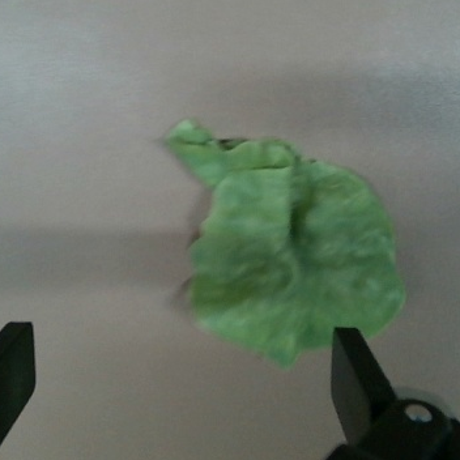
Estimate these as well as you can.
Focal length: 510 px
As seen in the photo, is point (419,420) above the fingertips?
no
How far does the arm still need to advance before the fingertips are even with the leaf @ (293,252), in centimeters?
8.9 centimeters
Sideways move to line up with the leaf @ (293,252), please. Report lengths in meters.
0.049 meters to the right
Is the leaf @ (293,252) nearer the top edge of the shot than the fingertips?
yes
